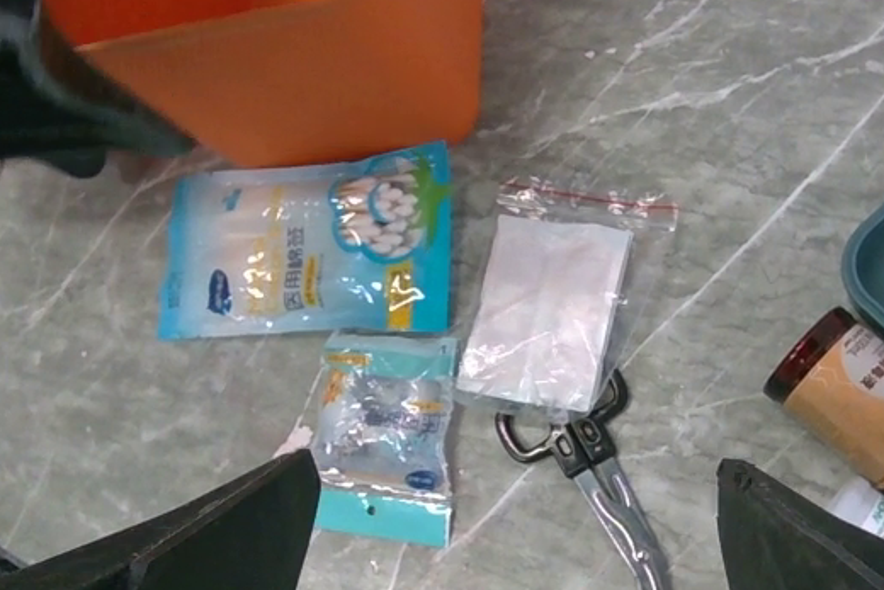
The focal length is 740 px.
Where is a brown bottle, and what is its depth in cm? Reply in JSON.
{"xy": [847, 386], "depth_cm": 26.7}
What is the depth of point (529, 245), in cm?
35.1
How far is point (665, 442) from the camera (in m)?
0.325
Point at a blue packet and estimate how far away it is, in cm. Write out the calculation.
Location: (306, 245)
Endpoints: (302, 167), (306, 330)
Size in the image = √((306 - 302)² + (330 - 167)²) = 163 px
True size ≈ 8.5 cm
Depth = focal length × true size / size in the image = 740 × 8.5 / 163 = 38.6 cm
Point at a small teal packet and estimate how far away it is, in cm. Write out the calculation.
Location: (378, 449)
Endpoints: (379, 536), (386, 337)
Size in the image = √((386 - 379)² + (536 - 337)²) = 199 px
True size ≈ 9.5 cm
Depth = focal length × true size / size in the image = 740 × 9.5 / 199 = 35.3 cm
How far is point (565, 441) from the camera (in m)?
0.332
